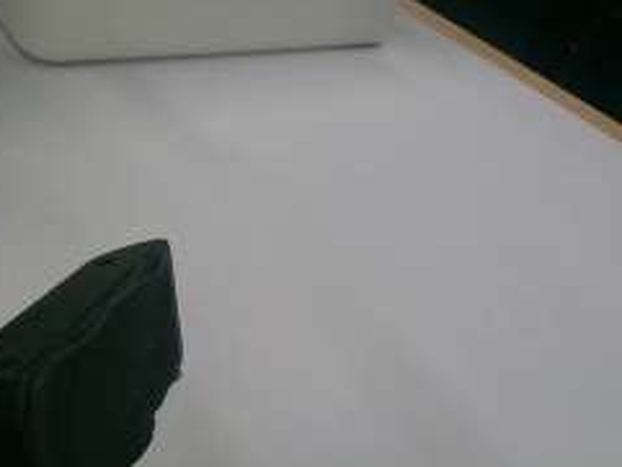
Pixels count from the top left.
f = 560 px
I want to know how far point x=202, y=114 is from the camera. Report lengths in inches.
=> 12.2in.
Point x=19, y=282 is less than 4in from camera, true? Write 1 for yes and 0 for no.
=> 0
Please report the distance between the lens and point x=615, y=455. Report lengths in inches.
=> It's about 7.6in away.
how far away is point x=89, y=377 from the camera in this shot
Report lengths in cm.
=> That's 6.8cm.
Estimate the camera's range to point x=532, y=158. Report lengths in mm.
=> About 359mm from the camera.
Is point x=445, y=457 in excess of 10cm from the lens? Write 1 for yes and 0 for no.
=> 1
